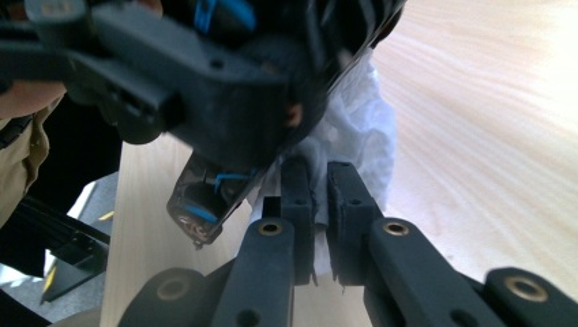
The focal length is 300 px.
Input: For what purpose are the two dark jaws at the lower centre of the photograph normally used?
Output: Grasping and holding objects
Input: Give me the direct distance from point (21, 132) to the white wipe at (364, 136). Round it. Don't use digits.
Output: twenty centimetres
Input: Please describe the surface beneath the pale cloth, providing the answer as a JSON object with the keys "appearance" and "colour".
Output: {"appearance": "wood grain", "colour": "light beige"}
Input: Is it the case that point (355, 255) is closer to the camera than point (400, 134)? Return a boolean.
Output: true
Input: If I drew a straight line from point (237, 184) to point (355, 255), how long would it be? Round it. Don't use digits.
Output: four centimetres
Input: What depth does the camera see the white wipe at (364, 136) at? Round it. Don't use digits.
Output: twelve centimetres
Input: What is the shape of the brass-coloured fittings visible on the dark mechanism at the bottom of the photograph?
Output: Circular, like rings
